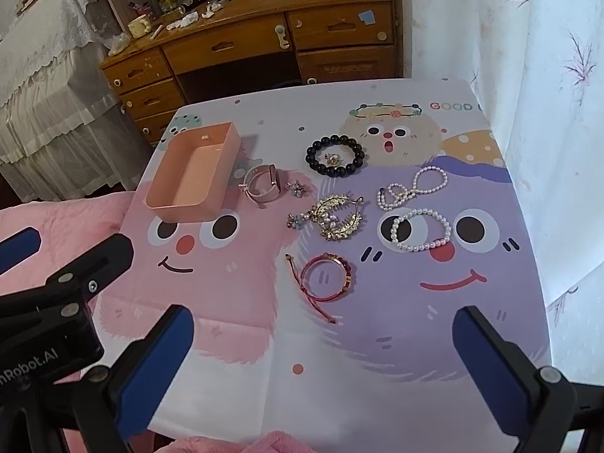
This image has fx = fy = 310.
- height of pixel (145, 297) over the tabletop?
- It's 0.0 inches up.
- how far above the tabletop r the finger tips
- The tips are 9.0 inches up.
